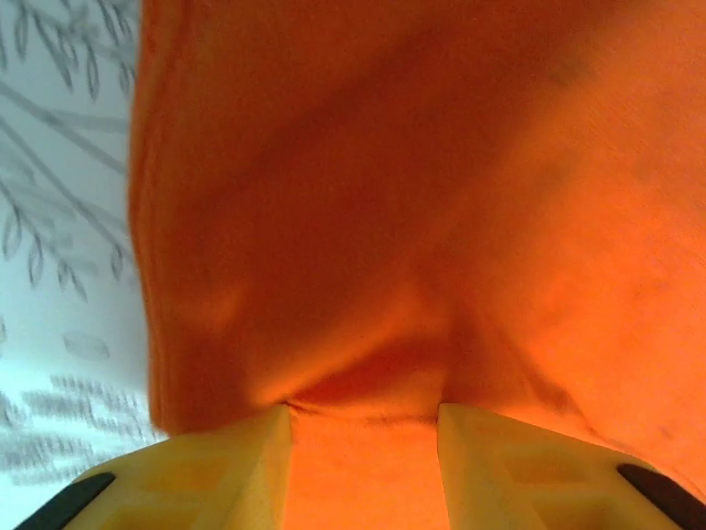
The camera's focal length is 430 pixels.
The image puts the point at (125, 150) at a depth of 67 mm.
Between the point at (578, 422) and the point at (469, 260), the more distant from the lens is the point at (578, 422).
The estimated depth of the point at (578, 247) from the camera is 87 mm.
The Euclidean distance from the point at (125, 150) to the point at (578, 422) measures 118 mm.
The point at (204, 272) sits 76 mm from the camera.
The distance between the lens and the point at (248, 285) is 79 mm.
